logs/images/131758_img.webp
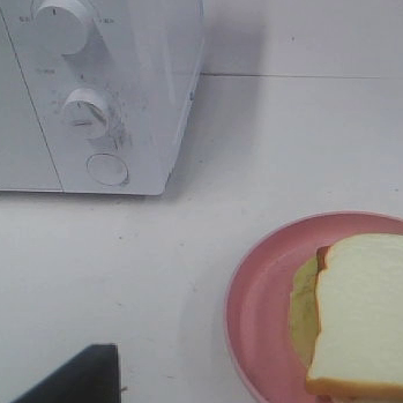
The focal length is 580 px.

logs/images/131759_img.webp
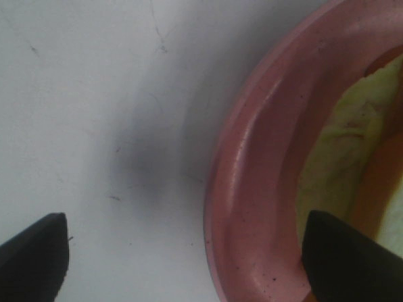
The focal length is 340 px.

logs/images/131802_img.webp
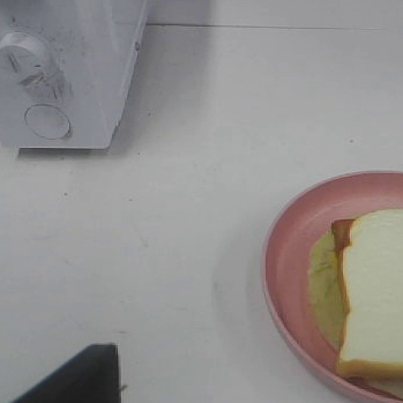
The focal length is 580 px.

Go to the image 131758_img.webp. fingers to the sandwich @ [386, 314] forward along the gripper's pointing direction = 25.3 cm
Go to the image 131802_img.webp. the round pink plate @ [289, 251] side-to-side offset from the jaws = right 0.8 cm
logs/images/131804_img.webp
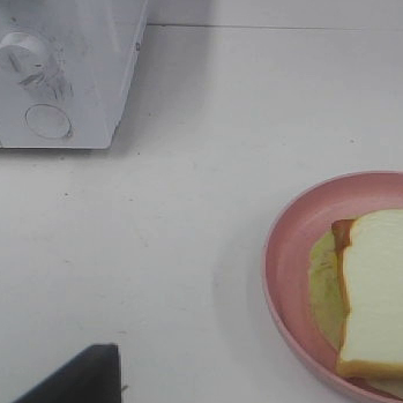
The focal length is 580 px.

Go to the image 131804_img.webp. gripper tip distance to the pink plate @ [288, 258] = 32.2 cm
